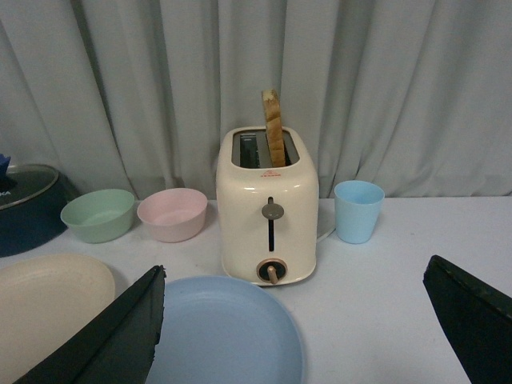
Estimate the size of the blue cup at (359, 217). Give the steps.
Physical size ≈ 10.1 cm
Opposite edges: (359, 181), (359, 243)
Apparent size = 243 - 181 = 62 px
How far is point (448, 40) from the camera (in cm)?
45.7
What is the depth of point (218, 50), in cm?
46.7
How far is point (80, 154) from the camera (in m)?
0.563
